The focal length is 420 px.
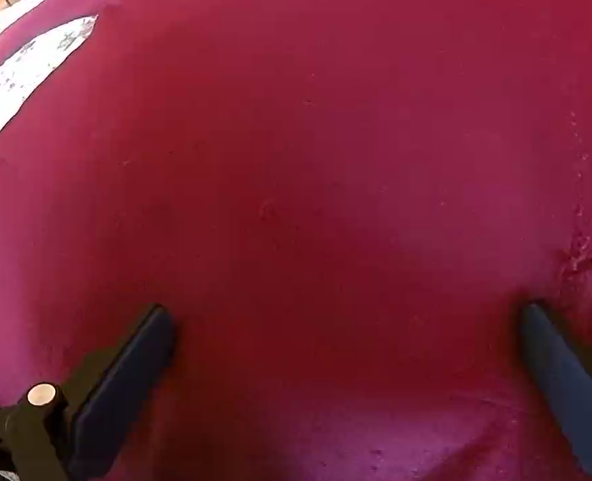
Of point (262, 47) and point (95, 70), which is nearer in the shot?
point (262, 47)

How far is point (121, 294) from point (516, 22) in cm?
18.1

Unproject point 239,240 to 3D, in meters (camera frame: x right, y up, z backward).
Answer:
(-0.017, 0.000, -0.129)

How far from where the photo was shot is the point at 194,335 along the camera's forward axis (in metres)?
0.118

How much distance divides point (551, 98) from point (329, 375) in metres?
0.112

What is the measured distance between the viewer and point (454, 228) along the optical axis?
0.109 m

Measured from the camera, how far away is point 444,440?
0.086 m

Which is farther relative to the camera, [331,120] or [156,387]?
[331,120]

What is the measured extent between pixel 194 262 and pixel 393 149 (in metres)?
0.072

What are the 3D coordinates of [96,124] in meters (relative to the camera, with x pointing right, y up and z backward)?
(-0.100, 0.054, -0.185)

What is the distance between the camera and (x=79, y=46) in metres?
0.256

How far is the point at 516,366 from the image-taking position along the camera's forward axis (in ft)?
0.290

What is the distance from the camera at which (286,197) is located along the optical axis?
0.131m

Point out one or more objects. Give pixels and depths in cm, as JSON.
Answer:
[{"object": "sweater", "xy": [378, 145], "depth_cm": 12.9}]

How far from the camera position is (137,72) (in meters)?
0.200

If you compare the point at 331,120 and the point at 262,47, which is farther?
the point at 262,47

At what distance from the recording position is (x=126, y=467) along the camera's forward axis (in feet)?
0.346

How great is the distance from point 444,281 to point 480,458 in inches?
1.85
